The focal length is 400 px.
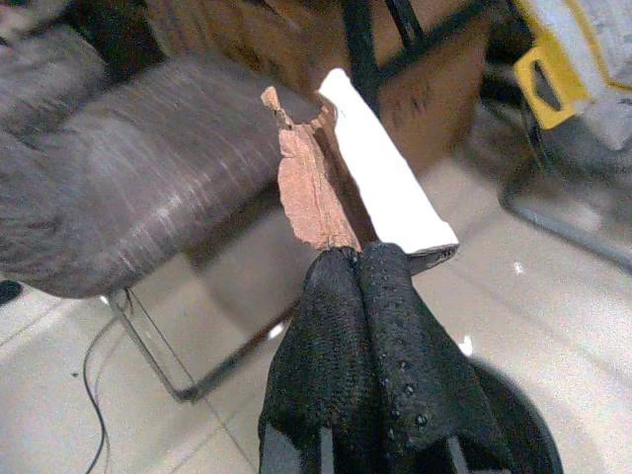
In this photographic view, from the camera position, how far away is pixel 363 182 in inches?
4.89

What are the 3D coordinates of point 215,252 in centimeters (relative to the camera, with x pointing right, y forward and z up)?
(-25.7, 98.8, -3.4)

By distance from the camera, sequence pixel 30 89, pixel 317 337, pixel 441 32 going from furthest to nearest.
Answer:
pixel 30 89 → pixel 441 32 → pixel 317 337

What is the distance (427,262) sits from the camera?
110 millimetres

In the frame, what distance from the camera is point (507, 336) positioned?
0.759 m

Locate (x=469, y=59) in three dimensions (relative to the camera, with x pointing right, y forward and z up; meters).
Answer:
(0.321, 0.854, 0.385)

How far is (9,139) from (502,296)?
892 mm

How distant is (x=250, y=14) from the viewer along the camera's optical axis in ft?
2.130

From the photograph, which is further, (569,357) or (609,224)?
(609,224)

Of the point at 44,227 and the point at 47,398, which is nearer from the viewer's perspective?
the point at 44,227

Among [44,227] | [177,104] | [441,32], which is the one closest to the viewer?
[44,227]

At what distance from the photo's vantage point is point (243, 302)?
89.1 cm

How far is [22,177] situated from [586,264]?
97.8 cm

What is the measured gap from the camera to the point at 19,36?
0.930 metres

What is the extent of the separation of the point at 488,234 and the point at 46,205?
0.819m

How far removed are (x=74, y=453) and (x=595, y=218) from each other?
3.827 feet

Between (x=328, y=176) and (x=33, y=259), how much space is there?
0.440m

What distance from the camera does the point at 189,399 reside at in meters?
0.774

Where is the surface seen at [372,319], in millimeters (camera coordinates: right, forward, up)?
(9, 67, -14)

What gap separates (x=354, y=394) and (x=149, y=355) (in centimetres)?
71.6

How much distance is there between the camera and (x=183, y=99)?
650mm

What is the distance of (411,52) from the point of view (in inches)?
20.61

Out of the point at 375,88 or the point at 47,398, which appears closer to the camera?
the point at 375,88
